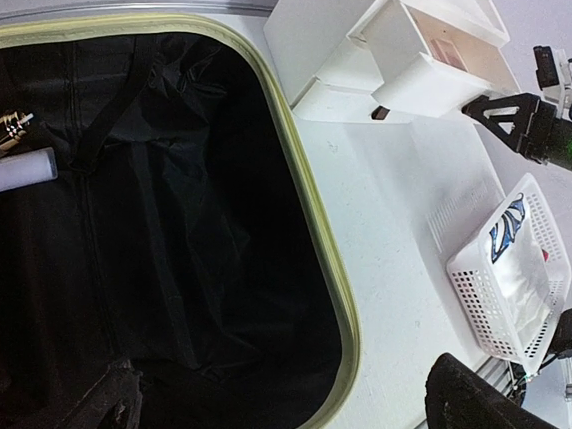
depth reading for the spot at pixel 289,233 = 12.7 inches
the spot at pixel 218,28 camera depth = 12.6 inches
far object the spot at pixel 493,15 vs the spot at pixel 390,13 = the spot at pixel 493,15
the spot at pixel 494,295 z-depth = 16.6 inches
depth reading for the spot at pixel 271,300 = 13.6 inches
